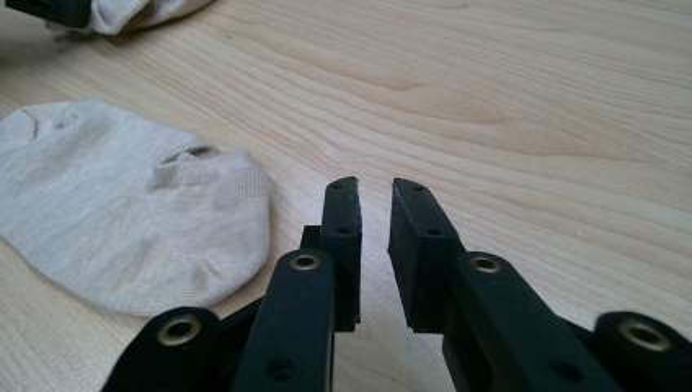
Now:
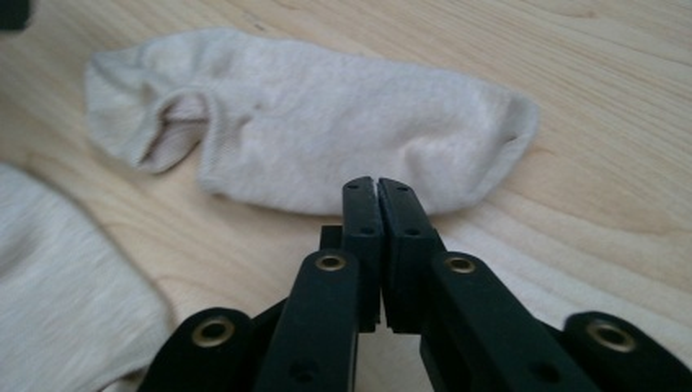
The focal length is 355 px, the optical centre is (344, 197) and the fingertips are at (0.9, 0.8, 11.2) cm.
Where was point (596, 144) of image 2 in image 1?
[459, 78]
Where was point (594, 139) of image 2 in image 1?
[458, 75]
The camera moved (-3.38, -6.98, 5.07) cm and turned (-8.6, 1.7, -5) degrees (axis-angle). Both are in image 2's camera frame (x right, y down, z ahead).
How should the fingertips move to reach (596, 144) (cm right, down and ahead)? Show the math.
In image 1: (459, 78)
Lens distortion: small
Corrected for the turn = (459, 78) rotated by (8.6, -1.7, 5) degrees = (467, 28)
Disparity in x = 467 − 596 = -129 px
Pixels from centre = 467 − 344 = 123 px
Depth = (focal length × move right − pixels from centre × move ahead) ÷ disparity = (355 × (-3.38) − 123 × 5.07) ÷ (-129) = (-1199.9 − 623.61) ÷ (-129) = -1823.51 ÷ (-129) = 14.1 cm
Right of the camera = (x − centre x) × depth ÷ focal length = (596 − 344) × 14.1 ÷ 355 = 10.0 cm
Down from the camera = (y − centre y) × depth ÷ focal length = (144 − 197) × 14.1 ÷ 355 = -2.1 cm
Offset = (right, down, depth) − fingertips = (10.0, -2.1, 14.1) − (0.9, 0.8, 11.2) = (9.1, -2.9, 2.9) cm
Between the fingers? no
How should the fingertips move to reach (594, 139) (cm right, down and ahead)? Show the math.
In image 1: (458, 75)
Lens distortion: small
Corrected for the turn = (458, 75) rotated by (8.6, -1.7, 5) degrees = (466, 24)
Disparity in x = 466 − 594 = -128 px
Pixels from centre = 466 − 344 = 122 px
Depth = (focal length × move right − pixels from centre × move ahead) ÷ disparity = (355 × (-3.38) − 122 × 5.07) ÷ (-128) = (-1199.9 − 618.54) ÷ (-128) = -1818.44 ÷ (-128) = 14.2 cm
Right of the camera = (x − centre x) × depth ÷ focal length = (594 − 344) × 14.2 ÷ 355 = 10.0 cm
Down from the camera = (y − centre y) × depth ÷ focal length = (139 − 197) × 14.2 ÷ 355 = -2.3 cm
Offset = (right, down, depth) − fingertips = (10.0, -2.3, 14.2) − (0.9, 0.8, 11.2) = (9.1, -3.1, 3.0) cm
Between the fingers? no
